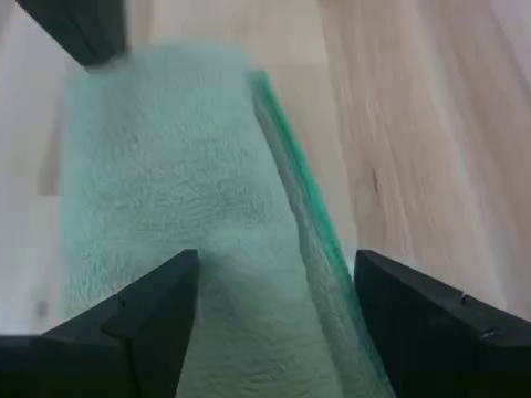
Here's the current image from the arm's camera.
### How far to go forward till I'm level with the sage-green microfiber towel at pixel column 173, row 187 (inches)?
1.3in

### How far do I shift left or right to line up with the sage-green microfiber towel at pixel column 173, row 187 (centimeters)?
Left by 3.7cm

